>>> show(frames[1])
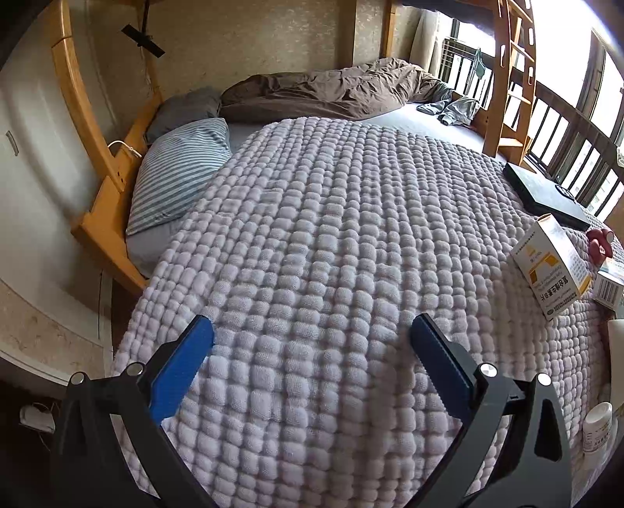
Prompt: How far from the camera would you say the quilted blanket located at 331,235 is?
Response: Roughly 0.139m from the viewpoint.

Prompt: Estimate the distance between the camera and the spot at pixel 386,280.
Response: Around 0.121m.

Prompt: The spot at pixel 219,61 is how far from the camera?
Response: Close to 1.352m.

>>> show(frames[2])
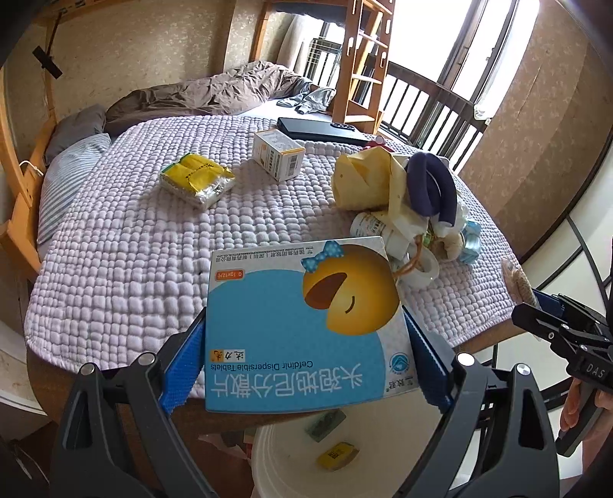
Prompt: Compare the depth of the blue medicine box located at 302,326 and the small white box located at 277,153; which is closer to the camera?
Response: Pretty sure it's the blue medicine box.

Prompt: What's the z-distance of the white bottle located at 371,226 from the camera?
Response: The camera is 0.204m from the white bottle located at 371,226.

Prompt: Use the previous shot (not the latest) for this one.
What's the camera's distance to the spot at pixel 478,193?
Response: 0.166m or so.

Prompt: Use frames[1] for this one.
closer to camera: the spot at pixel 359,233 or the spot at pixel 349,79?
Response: The spot at pixel 359,233 is nearer.

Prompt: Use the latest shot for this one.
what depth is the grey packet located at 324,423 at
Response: I'd estimate 0.365m.

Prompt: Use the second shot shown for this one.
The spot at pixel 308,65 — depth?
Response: Somewhere near 2.096m.

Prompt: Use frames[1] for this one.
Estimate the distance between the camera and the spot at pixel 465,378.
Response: About 0.061m.

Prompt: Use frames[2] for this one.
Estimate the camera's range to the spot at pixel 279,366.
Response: Approximately 0.081m.

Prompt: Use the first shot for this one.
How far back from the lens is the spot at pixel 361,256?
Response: Approximately 0.130m.

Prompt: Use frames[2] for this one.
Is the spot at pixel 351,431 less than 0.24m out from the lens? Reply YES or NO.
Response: NO

